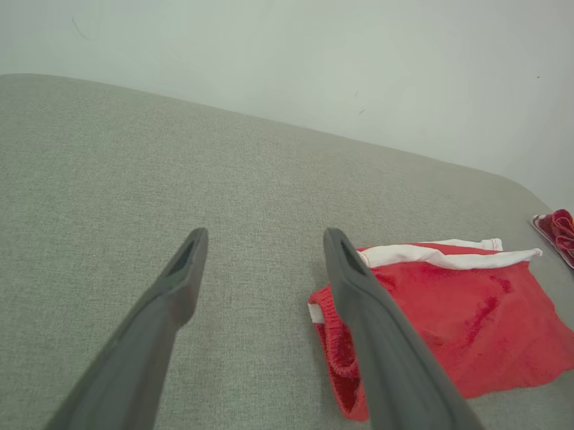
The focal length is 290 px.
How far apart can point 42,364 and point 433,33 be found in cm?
73.7

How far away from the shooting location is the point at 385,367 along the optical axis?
63 millimetres

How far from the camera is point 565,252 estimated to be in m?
0.44

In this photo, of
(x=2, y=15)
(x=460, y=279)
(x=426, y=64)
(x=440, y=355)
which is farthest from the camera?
(x=426, y=64)

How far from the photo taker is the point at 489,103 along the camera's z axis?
69.7cm

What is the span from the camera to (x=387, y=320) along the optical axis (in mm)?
70

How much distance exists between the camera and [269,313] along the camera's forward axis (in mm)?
219

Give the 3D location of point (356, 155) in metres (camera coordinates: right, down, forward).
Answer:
(0.104, -0.091, 0.448)

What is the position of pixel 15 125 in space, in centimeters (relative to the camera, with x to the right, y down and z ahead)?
(-28.0, -9.2, 26.5)

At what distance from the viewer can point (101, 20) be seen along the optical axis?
446 mm

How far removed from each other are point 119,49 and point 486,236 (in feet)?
2.16

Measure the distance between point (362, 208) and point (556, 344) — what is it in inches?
8.97

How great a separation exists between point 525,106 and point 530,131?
3.50 inches

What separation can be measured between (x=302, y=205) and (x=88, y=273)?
20.0 centimetres

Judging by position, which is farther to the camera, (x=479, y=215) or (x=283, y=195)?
(x=479, y=215)

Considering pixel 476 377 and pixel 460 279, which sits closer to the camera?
pixel 476 377

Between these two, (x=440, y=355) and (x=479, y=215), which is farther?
(x=479, y=215)

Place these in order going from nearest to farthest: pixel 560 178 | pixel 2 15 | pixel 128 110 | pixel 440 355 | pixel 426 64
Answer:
1. pixel 440 355
2. pixel 128 110
3. pixel 2 15
4. pixel 426 64
5. pixel 560 178

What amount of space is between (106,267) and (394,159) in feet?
1.48

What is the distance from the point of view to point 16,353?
0.15 meters

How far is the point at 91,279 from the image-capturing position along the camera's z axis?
18.8 cm

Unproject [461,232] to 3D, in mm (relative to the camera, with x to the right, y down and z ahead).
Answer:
(221, 22, 383)

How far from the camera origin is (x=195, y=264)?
0.285 feet
